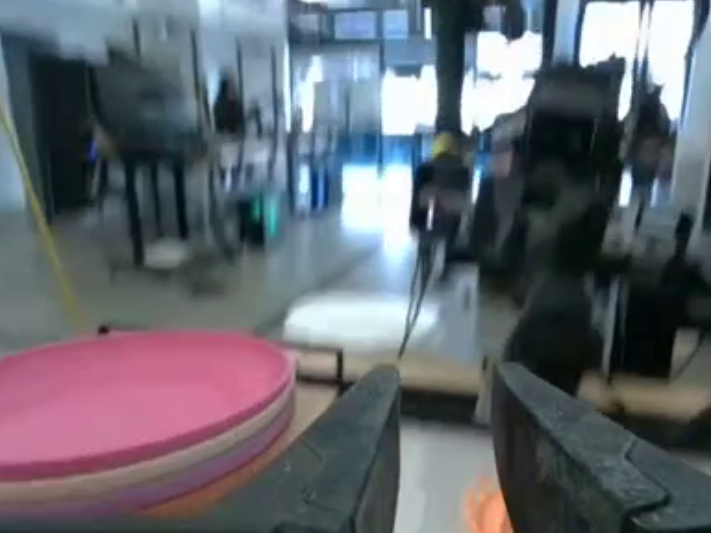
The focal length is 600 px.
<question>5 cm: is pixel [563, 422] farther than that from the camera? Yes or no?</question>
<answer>Yes.</answer>
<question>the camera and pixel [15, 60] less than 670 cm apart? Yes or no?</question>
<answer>Yes.</answer>
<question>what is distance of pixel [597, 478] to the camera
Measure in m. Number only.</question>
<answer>0.061</answer>
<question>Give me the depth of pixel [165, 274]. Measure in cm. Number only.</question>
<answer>423.9</answer>
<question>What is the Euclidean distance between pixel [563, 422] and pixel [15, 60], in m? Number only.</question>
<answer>5.659</answer>
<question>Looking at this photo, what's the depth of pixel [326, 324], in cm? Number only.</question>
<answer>160.9</answer>
